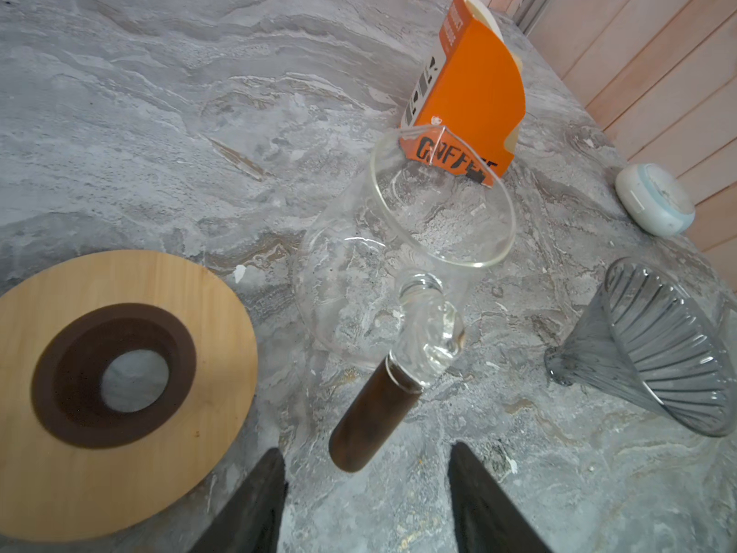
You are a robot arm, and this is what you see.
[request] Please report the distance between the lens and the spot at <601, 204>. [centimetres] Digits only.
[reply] 42.1
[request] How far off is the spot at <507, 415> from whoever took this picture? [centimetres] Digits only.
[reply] 23.2
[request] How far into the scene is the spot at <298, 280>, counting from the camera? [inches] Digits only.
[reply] 8.6
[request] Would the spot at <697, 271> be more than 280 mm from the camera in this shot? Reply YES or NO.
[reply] YES
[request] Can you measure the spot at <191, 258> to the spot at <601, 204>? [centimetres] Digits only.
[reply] 48.9
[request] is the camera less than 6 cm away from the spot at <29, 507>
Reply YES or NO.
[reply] NO
